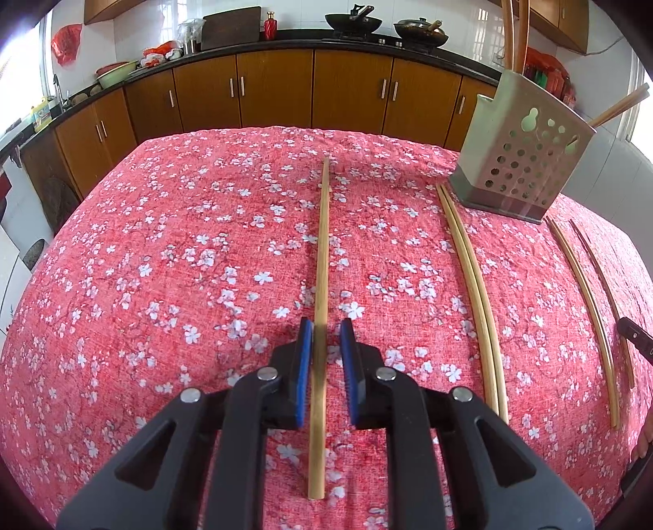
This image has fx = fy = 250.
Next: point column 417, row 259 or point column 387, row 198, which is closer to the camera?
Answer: point column 417, row 259
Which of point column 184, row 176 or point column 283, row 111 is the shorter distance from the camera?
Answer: point column 184, row 176
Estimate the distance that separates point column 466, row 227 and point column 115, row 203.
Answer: approximately 364 millimetres
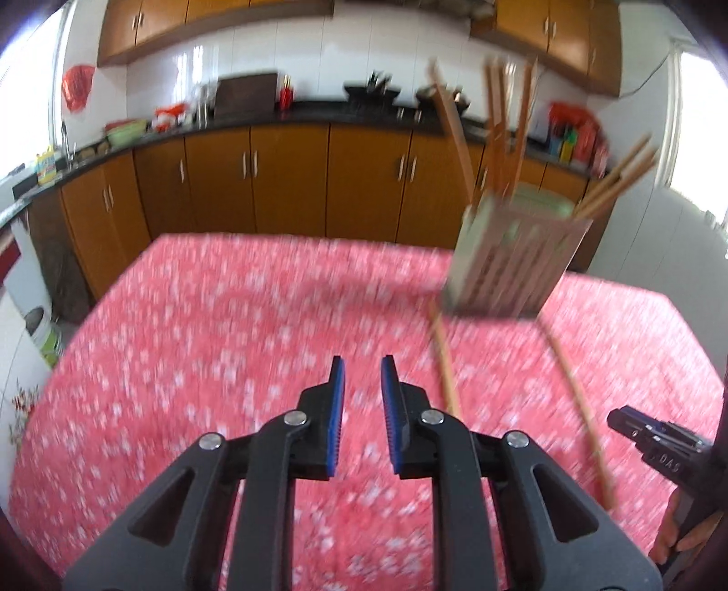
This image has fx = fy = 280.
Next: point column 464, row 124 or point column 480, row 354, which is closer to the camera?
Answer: point column 480, row 354
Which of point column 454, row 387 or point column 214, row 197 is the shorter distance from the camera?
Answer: point column 454, row 387
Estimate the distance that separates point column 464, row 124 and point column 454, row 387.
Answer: approximately 1982 millimetres
